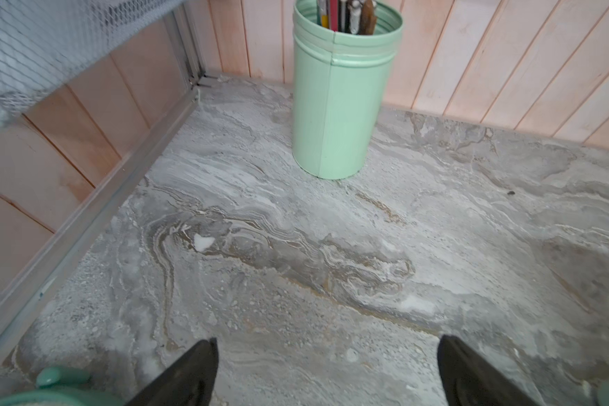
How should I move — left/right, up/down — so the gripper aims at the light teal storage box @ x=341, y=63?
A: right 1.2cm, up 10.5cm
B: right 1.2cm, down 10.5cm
A
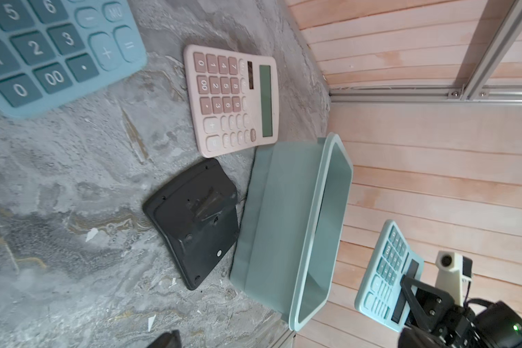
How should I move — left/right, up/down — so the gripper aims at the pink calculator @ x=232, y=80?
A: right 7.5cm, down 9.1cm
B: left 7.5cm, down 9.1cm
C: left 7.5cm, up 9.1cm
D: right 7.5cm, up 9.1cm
C
